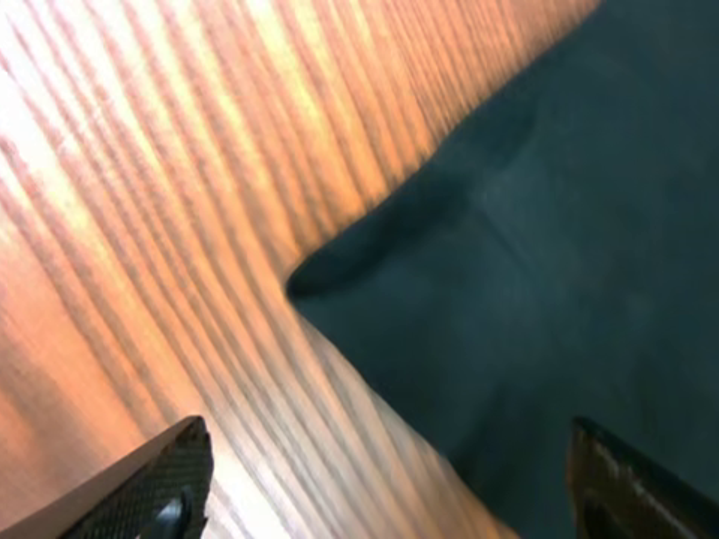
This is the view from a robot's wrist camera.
> Say the depth of the point at (x=268, y=346). In inches, please. Leave out the unit.
5.9
> What's the extra depth of the point at (x=244, y=336) beyond the point at (x=87, y=95), in inches? Leave out the unit.
1.1
> How distant is the point at (x=87, y=95) from the point at (x=448, y=154), in inches? Leave out the unit.
3.6
> Tell me how far it is between the point at (x=244, y=336) and the point at (x=366, y=490). In inches, please. Leave out the unit.
2.9
> Depth of the point at (x=448, y=154) from the viewer, in inches? Leave out the unit.
5.4
